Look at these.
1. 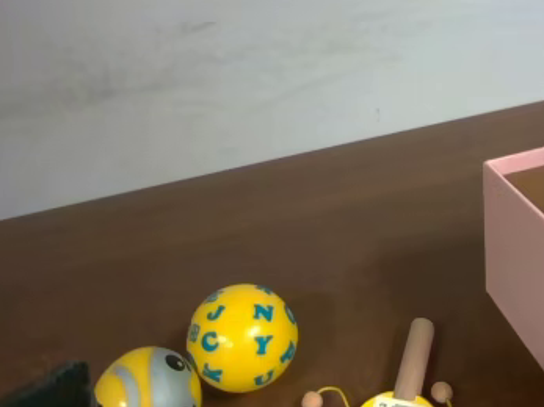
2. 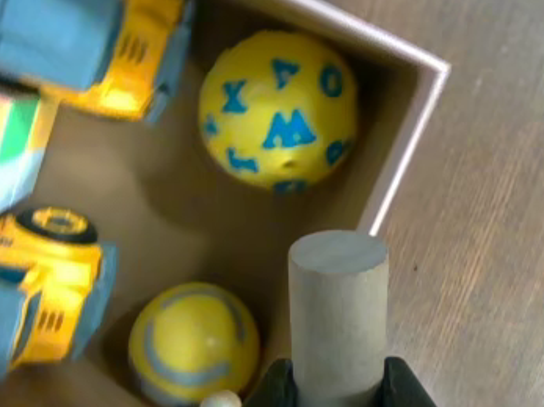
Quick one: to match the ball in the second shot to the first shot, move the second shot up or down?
Down.
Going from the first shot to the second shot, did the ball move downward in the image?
No.
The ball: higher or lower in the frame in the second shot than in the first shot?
Higher.
